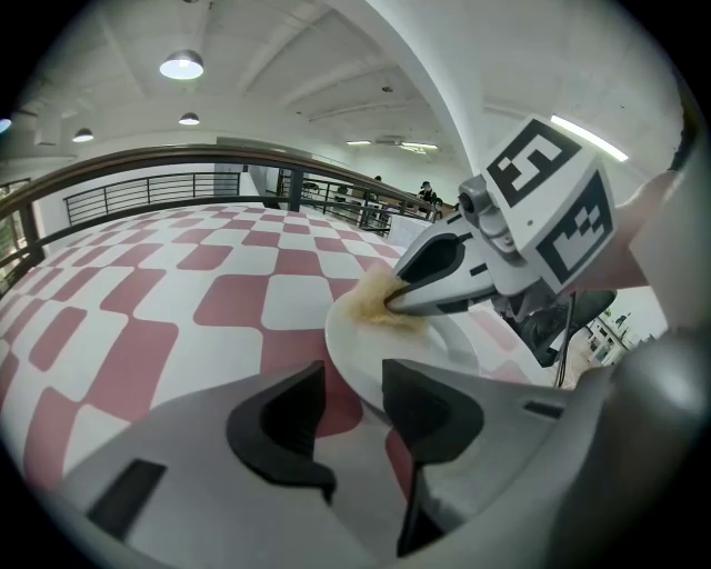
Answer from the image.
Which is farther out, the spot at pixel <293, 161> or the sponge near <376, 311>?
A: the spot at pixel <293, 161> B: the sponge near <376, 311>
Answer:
A: the spot at pixel <293, 161>
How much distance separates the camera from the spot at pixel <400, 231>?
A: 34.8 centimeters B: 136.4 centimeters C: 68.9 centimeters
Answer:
B: 136.4 centimeters
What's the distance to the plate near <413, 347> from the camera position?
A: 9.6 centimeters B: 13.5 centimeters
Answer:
B: 13.5 centimeters
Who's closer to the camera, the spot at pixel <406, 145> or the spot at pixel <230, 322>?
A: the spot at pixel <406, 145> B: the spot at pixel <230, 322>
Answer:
B: the spot at pixel <230, 322>
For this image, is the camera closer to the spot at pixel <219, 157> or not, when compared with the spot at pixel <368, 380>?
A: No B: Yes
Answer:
A: No
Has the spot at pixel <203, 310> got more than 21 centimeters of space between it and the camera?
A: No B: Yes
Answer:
A: No
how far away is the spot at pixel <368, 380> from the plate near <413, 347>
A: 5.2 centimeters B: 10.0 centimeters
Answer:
A: 5.2 centimeters
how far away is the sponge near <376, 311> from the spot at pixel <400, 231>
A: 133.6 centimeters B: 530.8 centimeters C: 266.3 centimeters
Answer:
A: 133.6 centimeters
